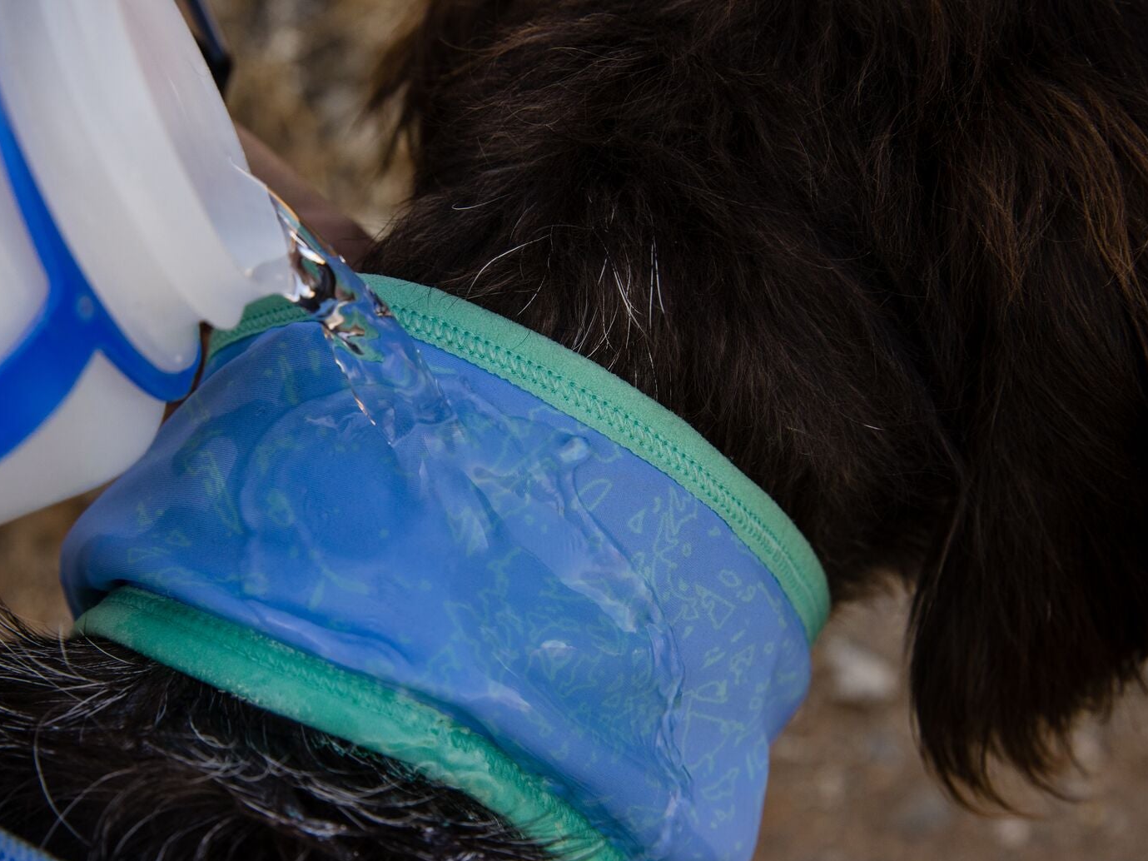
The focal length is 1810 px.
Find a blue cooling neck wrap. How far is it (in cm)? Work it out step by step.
Position in the image: (476, 589)
Edge pixels: (159, 440), (776, 728)
Size in pixels = √((776 - 159)² + (728 - 440)²) = 681 px
True size ≈ 13.0 cm
Distance from the camera = focal length × true size / size in pixels = 1810 × 13.0 / 681 = 34.6 cm
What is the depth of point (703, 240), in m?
0.362
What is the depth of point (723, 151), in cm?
36.4
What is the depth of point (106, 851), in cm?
32.3
